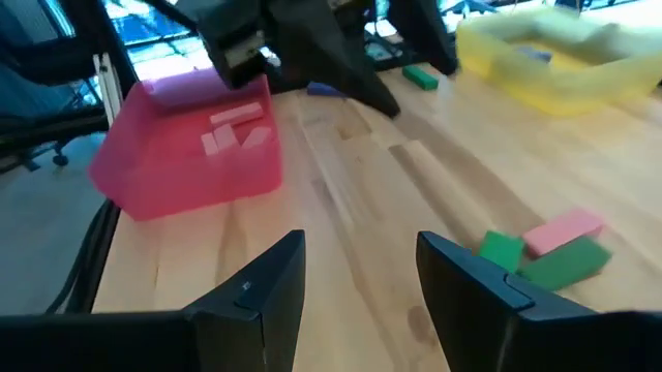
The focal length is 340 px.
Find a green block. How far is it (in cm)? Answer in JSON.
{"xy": [573, 262], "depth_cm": 25.8}
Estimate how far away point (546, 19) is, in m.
0.62
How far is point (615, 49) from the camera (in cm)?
50.5
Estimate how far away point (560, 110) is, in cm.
43.6
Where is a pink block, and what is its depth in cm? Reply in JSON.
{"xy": [575, 223], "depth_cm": 28.6}
